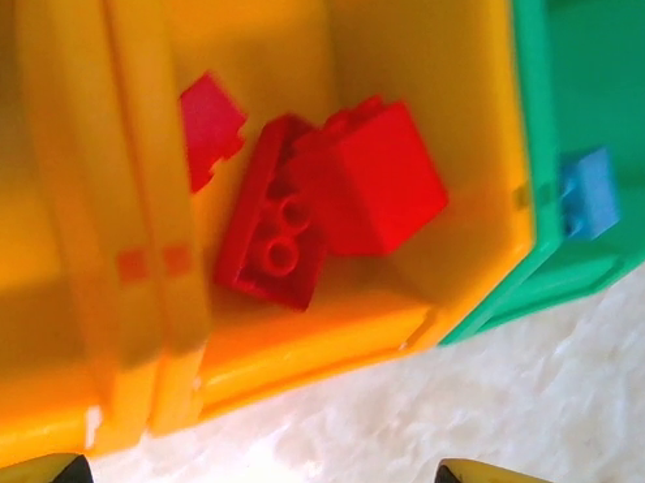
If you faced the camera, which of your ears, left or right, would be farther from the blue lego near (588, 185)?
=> Right.
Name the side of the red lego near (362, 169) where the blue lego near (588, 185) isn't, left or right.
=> Left.
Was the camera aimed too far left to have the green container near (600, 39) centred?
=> Yes.
